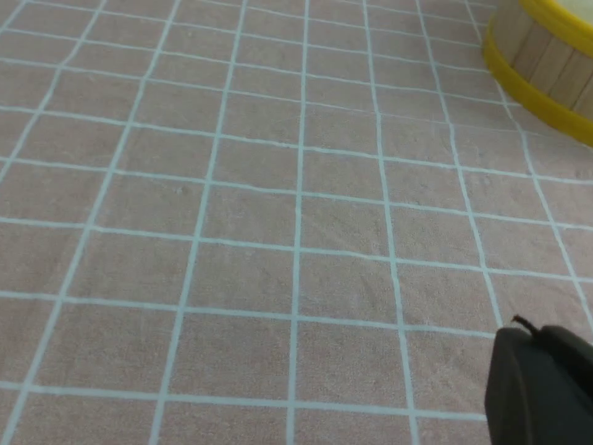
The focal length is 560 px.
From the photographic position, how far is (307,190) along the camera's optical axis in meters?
0.296

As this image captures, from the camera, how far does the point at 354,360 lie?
9.00 inches

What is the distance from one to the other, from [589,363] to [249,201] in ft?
0.671

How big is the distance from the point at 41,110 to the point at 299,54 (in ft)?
0.566

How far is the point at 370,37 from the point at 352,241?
213mm

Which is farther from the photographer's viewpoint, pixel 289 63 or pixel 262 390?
pixel 289 63

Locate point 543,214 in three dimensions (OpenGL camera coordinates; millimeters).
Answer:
(139, 5, -312)

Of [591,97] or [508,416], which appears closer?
[508,416]

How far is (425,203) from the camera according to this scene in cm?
30.3

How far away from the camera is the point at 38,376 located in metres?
0.205

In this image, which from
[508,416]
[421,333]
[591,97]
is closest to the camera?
[508,416]

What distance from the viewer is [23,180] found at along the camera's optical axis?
0.886 feet

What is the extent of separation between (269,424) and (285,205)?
0.116m

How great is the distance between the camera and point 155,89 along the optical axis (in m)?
0.336

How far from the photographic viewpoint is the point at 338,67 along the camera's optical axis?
15.24 inches

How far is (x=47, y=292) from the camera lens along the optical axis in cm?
22.9

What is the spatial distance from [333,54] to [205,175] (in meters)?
0.160

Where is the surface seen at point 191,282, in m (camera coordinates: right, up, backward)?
(-0.046, -0.026, -0.243)

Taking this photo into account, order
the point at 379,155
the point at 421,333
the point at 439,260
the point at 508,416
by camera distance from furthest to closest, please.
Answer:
the point at 379,155 > the point at 439,260 > the point at 421,333 > the point at 508,416

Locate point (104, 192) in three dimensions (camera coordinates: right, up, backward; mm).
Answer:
(-93, 14, -273)

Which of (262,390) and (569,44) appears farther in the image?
(569,44)

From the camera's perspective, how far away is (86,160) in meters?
0.286

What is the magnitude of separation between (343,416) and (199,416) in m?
0.054
